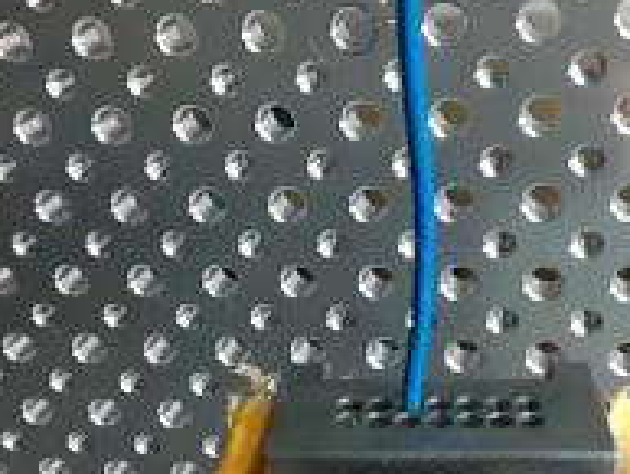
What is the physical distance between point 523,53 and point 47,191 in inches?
4.76

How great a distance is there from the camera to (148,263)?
0.827 feet

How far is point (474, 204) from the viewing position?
0.223 metres

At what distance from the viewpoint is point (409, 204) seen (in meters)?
0.226

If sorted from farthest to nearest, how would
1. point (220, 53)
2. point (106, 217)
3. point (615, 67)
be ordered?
1. point (106, 217)
2. point (220, 53)
3. point (615, 67)

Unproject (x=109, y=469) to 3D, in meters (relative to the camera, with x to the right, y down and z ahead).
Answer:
(-0.058, 0.066, 0.284)

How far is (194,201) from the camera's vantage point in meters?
0.242

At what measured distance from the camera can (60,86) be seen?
0.788 feet

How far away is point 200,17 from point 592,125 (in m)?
0.089

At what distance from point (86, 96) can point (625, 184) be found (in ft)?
0.410

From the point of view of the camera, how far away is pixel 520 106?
0.694 ft

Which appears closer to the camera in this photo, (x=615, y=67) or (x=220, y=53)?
(x=615, y=67)

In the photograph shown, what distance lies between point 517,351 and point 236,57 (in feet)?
0.312

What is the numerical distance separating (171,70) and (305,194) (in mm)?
41

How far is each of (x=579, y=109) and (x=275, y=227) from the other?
0.077 m

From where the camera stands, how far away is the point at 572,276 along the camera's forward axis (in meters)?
0.223

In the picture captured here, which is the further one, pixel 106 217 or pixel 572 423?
pixel 106 217

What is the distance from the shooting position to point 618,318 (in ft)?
0.737

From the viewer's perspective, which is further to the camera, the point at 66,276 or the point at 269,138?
the point at 66,276

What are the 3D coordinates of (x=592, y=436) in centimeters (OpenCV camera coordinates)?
(3.4, 2.5, 11.8)

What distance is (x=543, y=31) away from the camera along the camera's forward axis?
205 millimetres

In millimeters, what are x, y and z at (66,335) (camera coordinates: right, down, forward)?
(-65, 26, 268)

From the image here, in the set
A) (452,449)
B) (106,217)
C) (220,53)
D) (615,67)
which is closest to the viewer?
(452,449)
